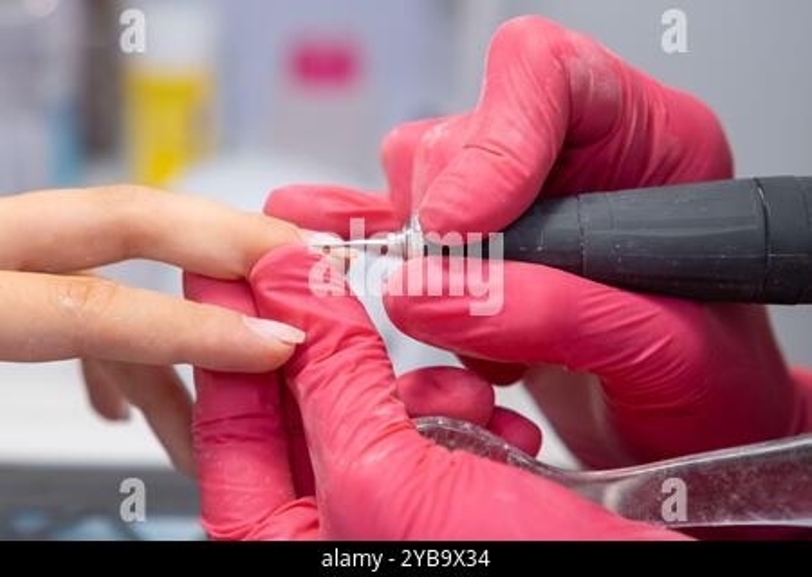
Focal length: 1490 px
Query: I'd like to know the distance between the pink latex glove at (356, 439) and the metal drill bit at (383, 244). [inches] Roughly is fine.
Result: 2 in
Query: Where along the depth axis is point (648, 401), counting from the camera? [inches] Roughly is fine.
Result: 13 in
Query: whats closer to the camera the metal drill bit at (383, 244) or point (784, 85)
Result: The metal drill bit at (383, 244)
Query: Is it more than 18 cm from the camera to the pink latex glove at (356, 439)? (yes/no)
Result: Yes
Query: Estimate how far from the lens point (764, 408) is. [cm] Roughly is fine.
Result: 36 cm
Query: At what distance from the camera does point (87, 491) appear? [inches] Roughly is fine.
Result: 16 in
